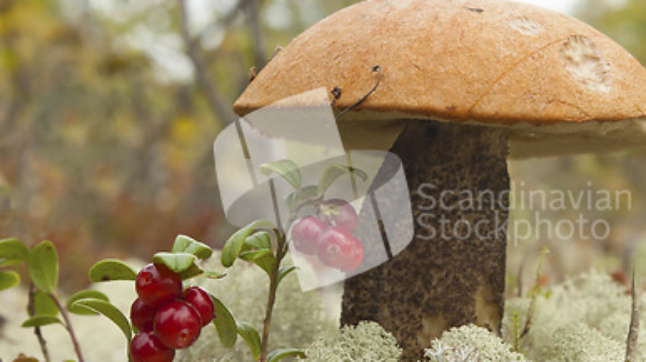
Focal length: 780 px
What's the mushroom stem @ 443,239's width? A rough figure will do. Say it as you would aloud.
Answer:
four centimetres
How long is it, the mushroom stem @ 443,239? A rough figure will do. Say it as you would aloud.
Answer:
six centimetres
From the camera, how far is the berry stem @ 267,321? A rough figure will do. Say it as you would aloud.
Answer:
eighteen centimetres
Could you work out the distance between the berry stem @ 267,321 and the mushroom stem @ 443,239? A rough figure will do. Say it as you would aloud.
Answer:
five centimetres
